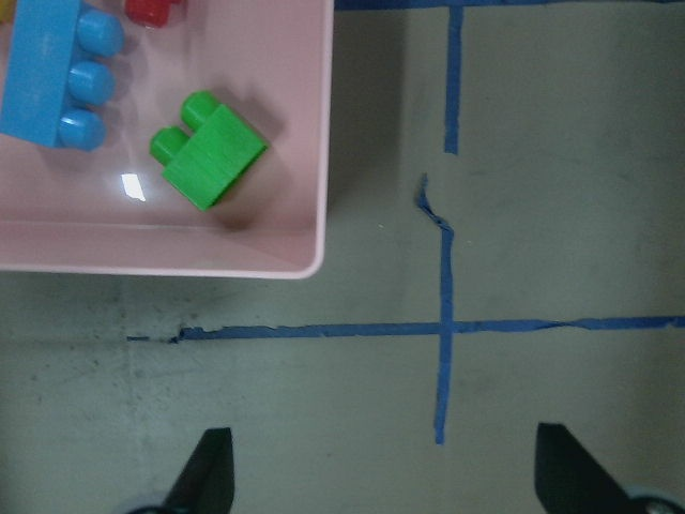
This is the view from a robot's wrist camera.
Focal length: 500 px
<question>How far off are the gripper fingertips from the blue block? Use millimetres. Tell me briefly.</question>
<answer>The blue block is 300 mm away.</answer>
